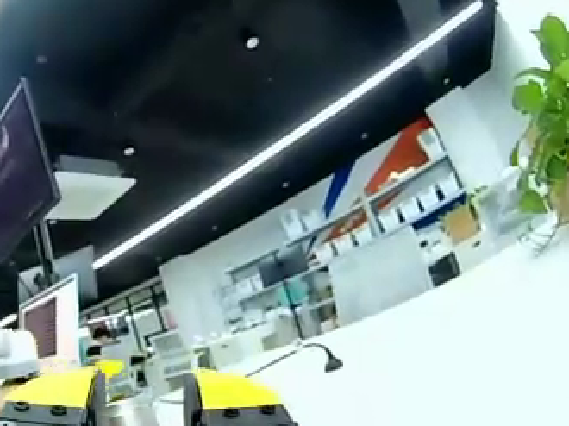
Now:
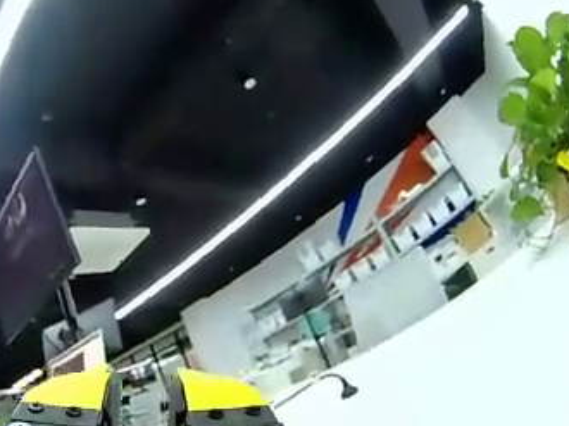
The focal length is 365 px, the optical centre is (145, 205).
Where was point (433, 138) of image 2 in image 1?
[430, 125]
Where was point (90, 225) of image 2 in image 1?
[75, 171]
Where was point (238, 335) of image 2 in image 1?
[215, 296]
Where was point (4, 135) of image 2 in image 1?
out of view
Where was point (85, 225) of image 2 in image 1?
[70, 170]
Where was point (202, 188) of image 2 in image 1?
[192, 144]
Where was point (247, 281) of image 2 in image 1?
[228, 243]
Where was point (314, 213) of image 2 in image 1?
[302, 182]
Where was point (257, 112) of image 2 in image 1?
[256, 75]
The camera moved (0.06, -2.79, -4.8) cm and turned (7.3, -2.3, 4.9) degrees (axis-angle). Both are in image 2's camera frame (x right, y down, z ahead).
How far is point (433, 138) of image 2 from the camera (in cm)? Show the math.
Match in image 1: (430, 125)
Lens distortion: too large to triangulate
Depth ~ 397.2 cm
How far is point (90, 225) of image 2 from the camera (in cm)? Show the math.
Match in image 1: (75, 171)
Lens distortion: small
Corrected for the turn = (75, 171) rotated by (-7.3, 2.3, -4.9) degrees = (90, 223)
Shift in y = 223 - 225 = -2 px, too small to triangulate
Depth ~ 347.2 cm
